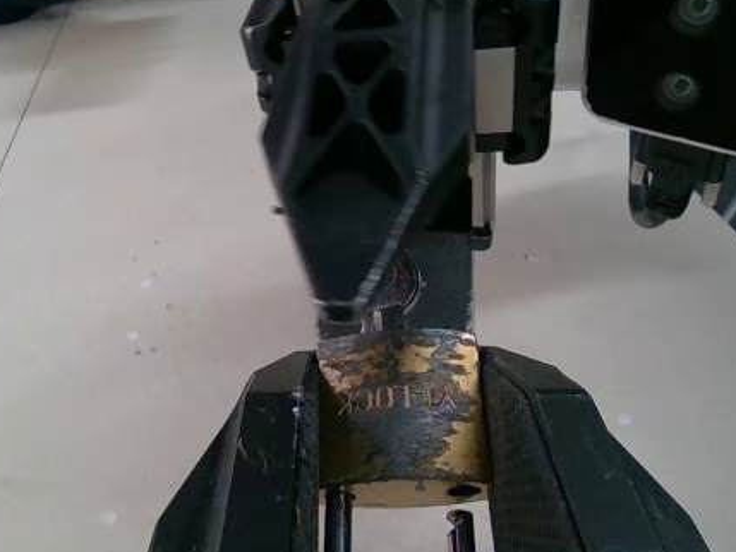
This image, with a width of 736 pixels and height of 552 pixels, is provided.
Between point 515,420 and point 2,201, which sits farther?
point 2,201

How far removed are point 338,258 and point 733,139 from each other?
3.76 inches

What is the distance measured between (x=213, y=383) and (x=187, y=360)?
0.060 ft

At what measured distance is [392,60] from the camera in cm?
9.2

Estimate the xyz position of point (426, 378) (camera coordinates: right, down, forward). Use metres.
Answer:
(0.008, 0.014, 0.091)

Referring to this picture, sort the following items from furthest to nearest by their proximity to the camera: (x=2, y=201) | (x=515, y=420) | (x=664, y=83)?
(x=2, y=201) > (x=664, y=83) > (x=515, y=420)

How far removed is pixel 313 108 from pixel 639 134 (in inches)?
3.89

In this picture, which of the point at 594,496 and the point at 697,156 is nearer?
the point at 594,496

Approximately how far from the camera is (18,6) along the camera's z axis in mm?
593

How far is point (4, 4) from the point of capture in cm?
58.7

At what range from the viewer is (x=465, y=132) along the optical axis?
0.324ft

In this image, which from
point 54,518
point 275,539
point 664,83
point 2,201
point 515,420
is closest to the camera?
point 275,539

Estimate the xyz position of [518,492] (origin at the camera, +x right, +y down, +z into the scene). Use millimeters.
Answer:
(17, 25, 77)

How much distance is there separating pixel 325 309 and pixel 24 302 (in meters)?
0.27

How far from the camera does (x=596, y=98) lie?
0.15 m

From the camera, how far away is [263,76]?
0.13m

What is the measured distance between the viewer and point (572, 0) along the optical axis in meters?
0.15

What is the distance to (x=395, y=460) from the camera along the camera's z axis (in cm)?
8.6

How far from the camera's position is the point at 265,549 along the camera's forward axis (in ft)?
0.19

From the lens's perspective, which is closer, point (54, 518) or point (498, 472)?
point (498, 472)

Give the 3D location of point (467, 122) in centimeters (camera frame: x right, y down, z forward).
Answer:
(1.4, -2.2, 9.9)

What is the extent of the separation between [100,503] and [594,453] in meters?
0.20

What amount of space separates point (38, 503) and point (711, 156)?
0.23 m
